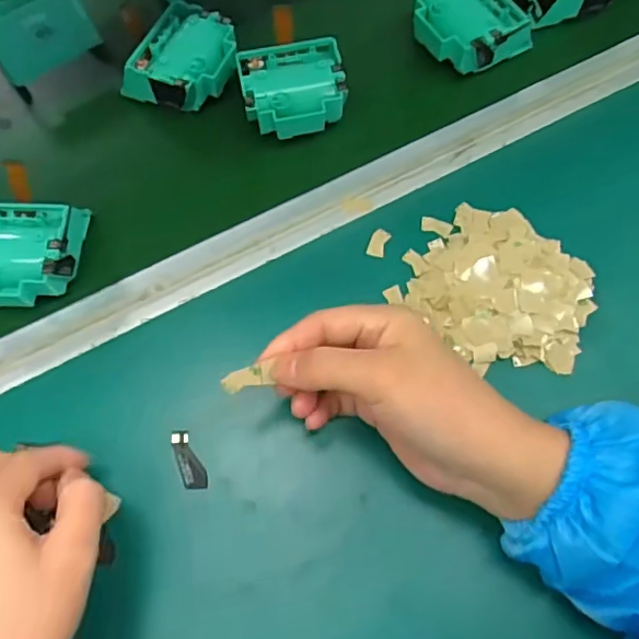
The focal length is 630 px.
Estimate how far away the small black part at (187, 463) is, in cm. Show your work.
Opposite edges: (178, 430), (199, 490)
Actual span ≈ 3.8 cm
Apparent span = sqrt((199 - 178)^2 + (490 - 430)^2) = 64 px
Distance = focal length * actual span / apparent span = 630 * 3.8 / 64 = 37.4 cm
